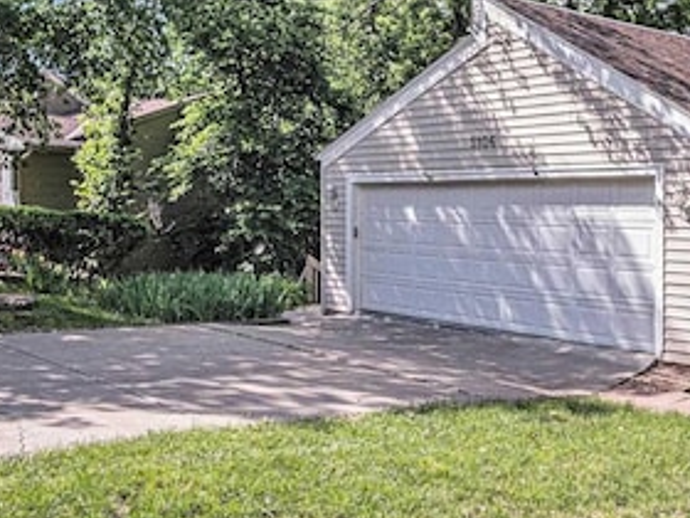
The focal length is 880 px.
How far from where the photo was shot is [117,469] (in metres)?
4.66

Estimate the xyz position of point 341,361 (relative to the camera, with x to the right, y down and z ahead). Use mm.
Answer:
(-20, 980, 8512)

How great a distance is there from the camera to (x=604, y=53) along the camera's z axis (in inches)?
360

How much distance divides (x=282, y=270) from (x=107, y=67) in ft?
15.0

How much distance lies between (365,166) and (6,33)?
5141 mm

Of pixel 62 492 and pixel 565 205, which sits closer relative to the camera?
pixel 62 492

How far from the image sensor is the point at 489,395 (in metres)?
6.82

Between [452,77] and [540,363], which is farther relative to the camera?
[452,77]

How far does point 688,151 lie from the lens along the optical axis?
311 inches

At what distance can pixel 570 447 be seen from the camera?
5.23 metres

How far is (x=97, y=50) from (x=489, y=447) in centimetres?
1092

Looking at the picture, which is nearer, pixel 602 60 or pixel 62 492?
pixel 62 492

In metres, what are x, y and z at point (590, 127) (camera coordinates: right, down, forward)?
(2.52, -1.35, 8.86)

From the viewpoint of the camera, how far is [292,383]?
7.36 meters

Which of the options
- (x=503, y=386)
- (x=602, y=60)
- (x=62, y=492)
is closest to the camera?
(x=62, y=492)

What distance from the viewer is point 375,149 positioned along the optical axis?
38.0ft

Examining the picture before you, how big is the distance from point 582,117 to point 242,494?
6.05m

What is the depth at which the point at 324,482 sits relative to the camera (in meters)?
4.54

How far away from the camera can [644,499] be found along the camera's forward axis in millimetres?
4366

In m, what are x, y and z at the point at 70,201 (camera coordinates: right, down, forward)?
(-7.21, -1.54, 24.03)

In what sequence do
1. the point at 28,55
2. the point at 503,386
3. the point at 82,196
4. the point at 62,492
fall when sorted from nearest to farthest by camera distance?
1. the point at 62,492
2. the point at 503,386
3. the point at 28,55
4. the point at 82,196

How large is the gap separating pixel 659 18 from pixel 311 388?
15538mm

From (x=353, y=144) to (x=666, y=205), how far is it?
4.90 meters
